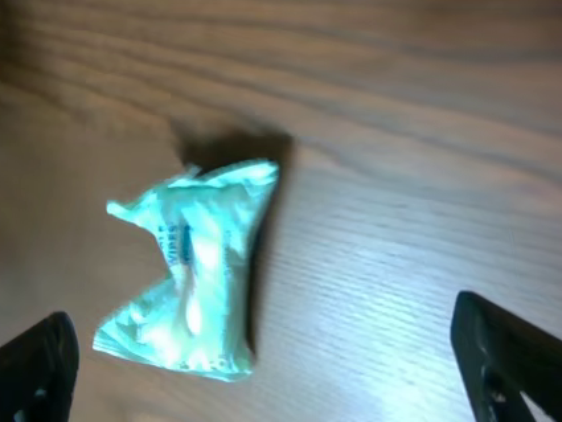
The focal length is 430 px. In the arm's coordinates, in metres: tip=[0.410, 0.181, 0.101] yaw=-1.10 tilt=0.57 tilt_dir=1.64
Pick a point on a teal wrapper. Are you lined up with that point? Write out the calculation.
Teal wrapper: at (177, 330)
Where the gripper would land: (379, 217)
Offset right in the picture ≈ -0.085 m
Offset up in the picture ≈ -0.062 m
Picture right, in the arm's axes = (cos(yaw), sin(yaw)) = (cos(-1.10), sin(-1.10)) = (0.454, -0.891)
Picture up, in the arm's axes = (-sin(yaw), cos(yaw)) = (0.891, 0.454)
Move = offset right · picture right + offset up · picture up = -0.085 · (0.454, -0.891) + (-0.062) · (0.891, 0.454) = (-0.094, 0.048) m
New position = tip + move = (0.410, 0.181) + (-0.094, 0.048) = (0.316, 0.229) m
Length of the move = √((-0.094)² + 0.048²) = 0.106 m
Lined up (within 0.02 m)? 0.106 ≥ 0.02, so no
